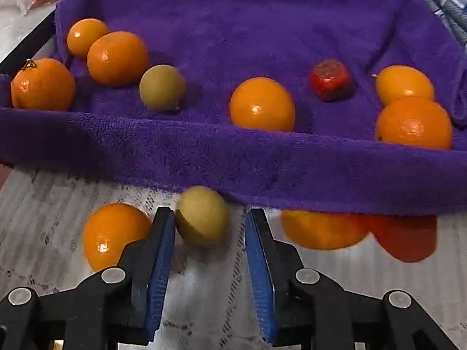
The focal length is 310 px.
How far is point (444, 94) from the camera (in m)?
0.152
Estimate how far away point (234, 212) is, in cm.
13.9
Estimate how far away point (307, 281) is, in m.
0.068
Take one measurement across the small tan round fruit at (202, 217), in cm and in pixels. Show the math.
Real size ≈ 2.5 cm
Endpoints: (202, 186), (202, 246)
Apparent size = 246 - 186 = 60 px
